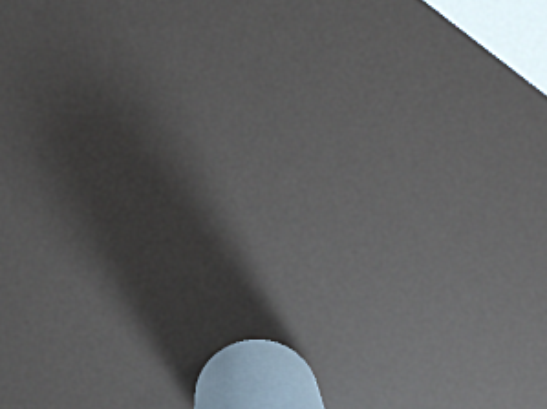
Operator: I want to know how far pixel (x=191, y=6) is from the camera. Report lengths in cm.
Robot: 15 cm
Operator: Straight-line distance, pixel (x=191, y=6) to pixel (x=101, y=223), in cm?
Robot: 5 cm
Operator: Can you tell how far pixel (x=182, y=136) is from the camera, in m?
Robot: 0.16 m
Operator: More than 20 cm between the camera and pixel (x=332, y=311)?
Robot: No
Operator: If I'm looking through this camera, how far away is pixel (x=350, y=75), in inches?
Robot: 6 in
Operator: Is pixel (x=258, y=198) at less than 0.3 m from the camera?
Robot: Yes
